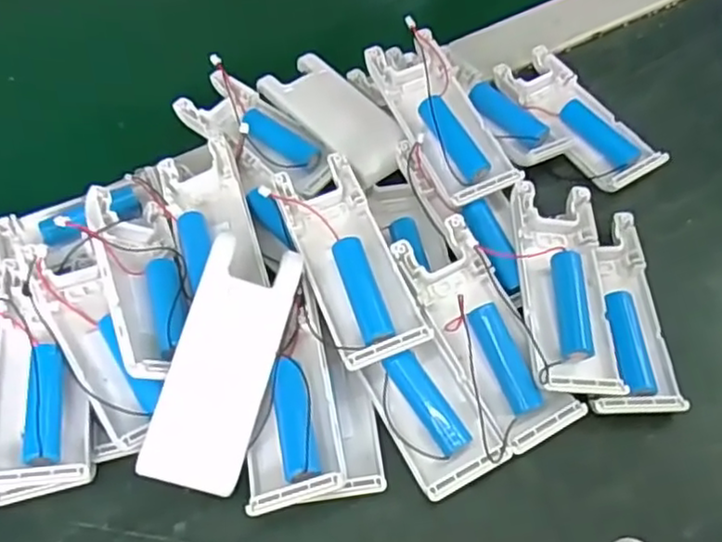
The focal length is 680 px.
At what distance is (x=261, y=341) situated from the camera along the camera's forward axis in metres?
0.28

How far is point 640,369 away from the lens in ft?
0.98

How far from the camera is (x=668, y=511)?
279 millimetres

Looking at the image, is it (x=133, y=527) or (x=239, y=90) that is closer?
(x=133, y=527)

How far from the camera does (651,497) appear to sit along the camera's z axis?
0.926ft

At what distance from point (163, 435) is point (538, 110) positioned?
0.885 feet

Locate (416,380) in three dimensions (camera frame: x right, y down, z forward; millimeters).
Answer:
(24, 47, 294)

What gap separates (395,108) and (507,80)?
0.08 m

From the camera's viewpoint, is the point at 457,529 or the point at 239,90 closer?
the point at 457,529

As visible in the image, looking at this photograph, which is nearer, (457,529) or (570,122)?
(457,529)

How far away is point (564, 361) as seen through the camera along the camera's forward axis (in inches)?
11.83

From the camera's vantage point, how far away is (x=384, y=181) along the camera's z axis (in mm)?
364

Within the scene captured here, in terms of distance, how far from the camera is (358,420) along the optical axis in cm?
30.1

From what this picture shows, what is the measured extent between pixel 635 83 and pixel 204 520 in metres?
0.34

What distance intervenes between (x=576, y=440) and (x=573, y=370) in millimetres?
30

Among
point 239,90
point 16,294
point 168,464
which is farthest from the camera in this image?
point 239,90

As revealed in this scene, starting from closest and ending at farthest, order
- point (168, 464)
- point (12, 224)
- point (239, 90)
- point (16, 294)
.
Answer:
point (168, 464) → point (16, 294) → point (12, 224) → point (239, 90)

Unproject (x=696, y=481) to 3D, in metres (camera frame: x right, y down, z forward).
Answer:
(0.140, 0.088, 0.285)

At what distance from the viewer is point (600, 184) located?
36.7 centimetres

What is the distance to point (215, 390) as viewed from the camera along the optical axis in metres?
0.28

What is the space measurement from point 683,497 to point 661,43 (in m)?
0.28

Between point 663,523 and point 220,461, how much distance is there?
18.0cm

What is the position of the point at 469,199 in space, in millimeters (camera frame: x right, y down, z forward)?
(53, -35, 334)
